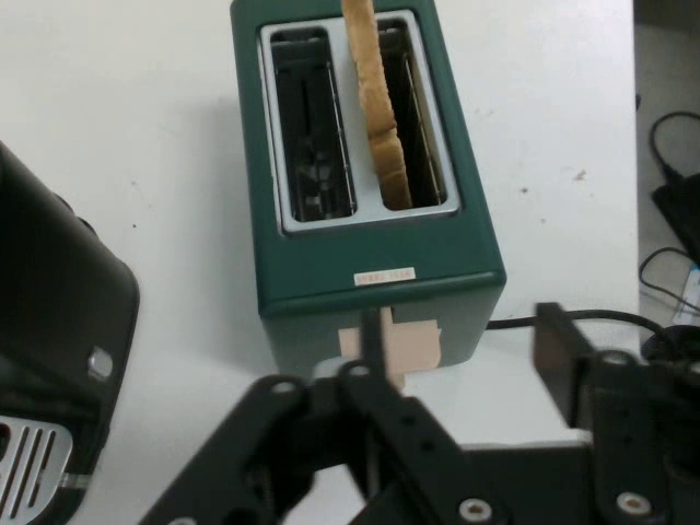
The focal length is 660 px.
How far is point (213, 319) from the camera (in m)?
0.484
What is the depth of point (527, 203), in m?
0.526
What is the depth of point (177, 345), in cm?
47.6
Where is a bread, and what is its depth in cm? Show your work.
Position in the image: (377, 103)
Endpoints: (362, 107), (389, 101)
Apparent size = sqrt((389 - 362)^2 + (107 - 101)^2) = 28 px
Real size ≈ 1.3 cm
Distance from the camera = focal length * real size / apparent size = 660 * 1.3 / 28 = 30.6 cm
